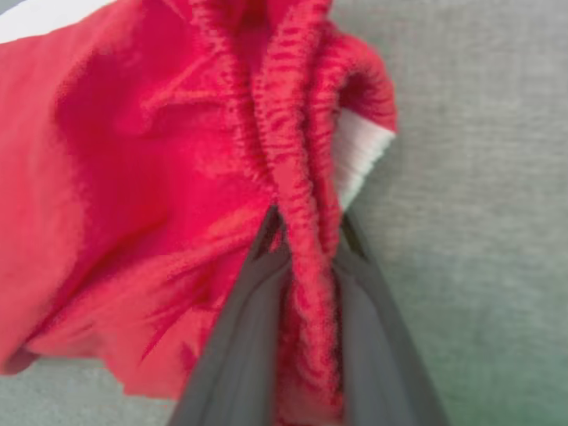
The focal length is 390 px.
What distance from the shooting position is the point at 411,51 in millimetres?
107

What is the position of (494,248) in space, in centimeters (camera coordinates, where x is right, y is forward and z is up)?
(5.0, 8.8, -0.9)

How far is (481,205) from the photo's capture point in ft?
0.297

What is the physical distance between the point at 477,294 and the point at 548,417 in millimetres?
28

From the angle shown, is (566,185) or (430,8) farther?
(430,8)

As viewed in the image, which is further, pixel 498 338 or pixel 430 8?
pixel 430 8

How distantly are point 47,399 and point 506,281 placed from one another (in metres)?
0.176

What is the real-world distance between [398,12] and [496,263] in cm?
7.9

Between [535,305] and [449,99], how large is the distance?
5.5cm

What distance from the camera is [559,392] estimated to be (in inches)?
3.08

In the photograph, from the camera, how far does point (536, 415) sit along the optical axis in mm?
80

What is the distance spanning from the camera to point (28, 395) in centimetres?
17.2

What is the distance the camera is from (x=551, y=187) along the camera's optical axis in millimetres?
84

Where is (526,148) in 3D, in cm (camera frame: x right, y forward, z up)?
(5.9, 8.7, 1.5)

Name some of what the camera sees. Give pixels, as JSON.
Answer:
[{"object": "gathered elastic waistband", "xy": [305, 216]}]

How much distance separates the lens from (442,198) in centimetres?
9.5

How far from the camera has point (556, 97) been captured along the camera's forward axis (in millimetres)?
86

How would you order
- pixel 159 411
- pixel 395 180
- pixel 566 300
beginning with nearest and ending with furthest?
pixel 566 300
pixel 395 180
pixel 159 411
